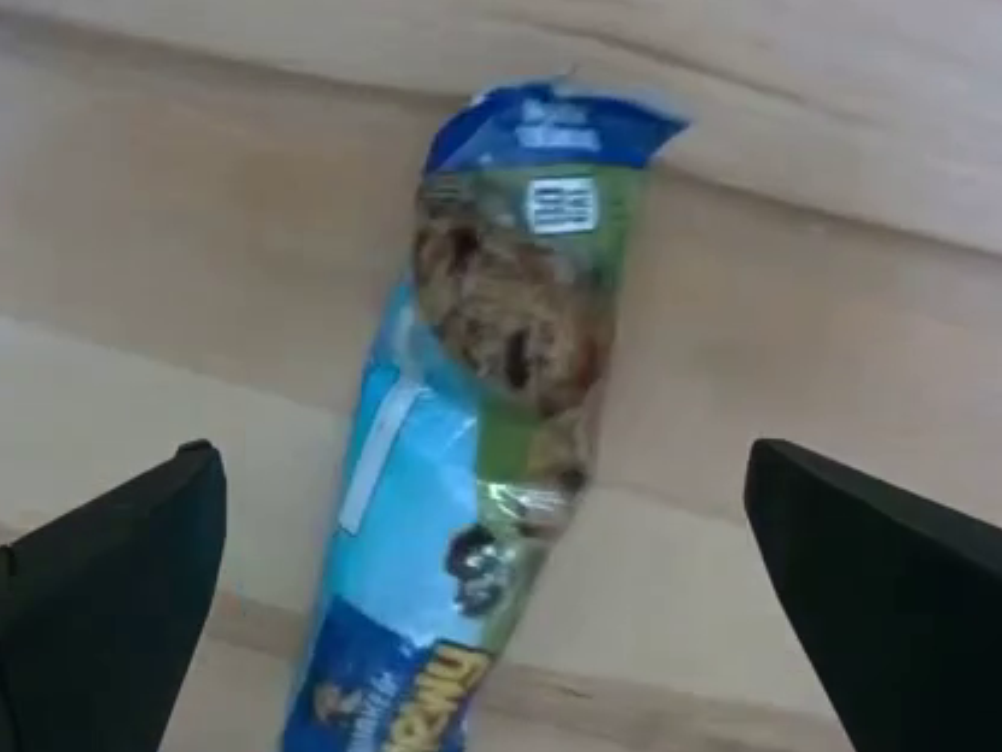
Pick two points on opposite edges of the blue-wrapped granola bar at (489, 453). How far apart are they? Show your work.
Real size: about 3.9 cm
Edge pixels: (353, 417), (588, 479)
Size in pixels = sqrt((588 - 353)^2 + (479 - 417)^2) = 243 px
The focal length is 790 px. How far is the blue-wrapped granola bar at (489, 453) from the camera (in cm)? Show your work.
Distance = focal length * real size / size in pixels = 790 * 3.9 / 243 = 12.7 cm
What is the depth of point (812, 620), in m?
0.09
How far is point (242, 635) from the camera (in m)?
0.16
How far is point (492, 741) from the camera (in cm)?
16.0
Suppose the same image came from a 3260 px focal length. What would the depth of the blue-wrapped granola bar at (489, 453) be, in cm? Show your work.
Distance = focal length * real size / size in pixels = 3260 * 3.9 / 243 = 52.3 cm
